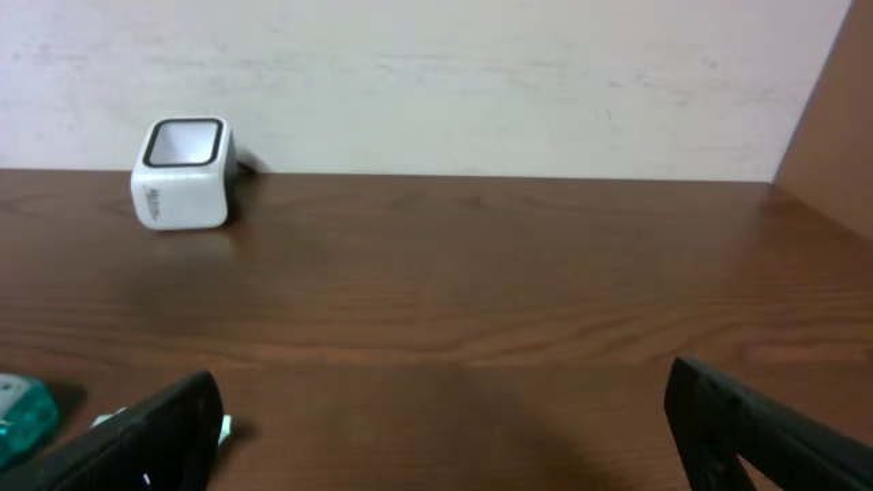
**Question:** how much the gripper must go left-right, up-down and front-back for touching the teal bottle?
**Answer:** 22.3 cm to the left, 11.2 cm down, 10.9 cm forward

